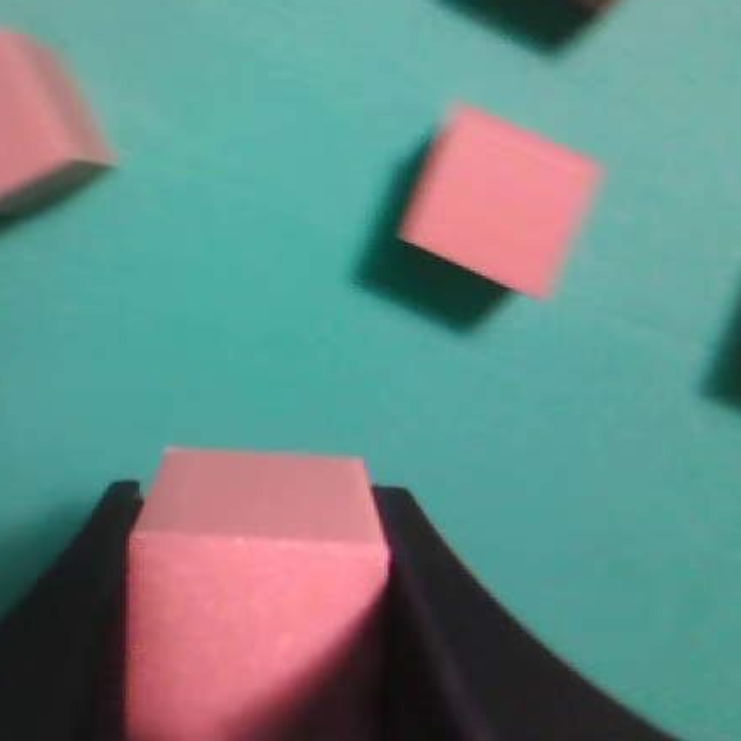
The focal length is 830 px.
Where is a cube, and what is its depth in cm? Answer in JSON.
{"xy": [260, 558], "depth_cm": 9.3}
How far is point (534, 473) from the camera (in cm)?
20.4
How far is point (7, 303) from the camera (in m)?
0.218
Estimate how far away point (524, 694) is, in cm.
7.1
